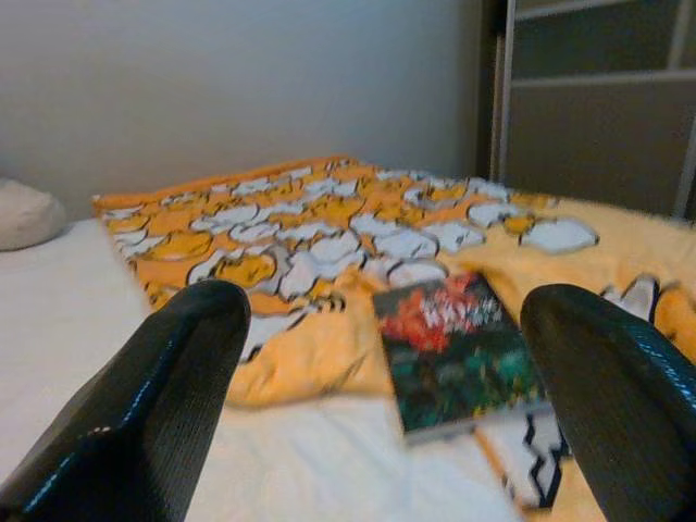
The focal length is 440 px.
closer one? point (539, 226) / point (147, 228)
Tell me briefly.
Point (539, 226).
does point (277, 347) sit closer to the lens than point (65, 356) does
Yep.
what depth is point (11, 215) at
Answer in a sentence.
I'd estimate 899 mm.
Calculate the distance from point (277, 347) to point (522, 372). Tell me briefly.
Around 243 mm.
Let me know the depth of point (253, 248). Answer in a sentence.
That's 796 mm.
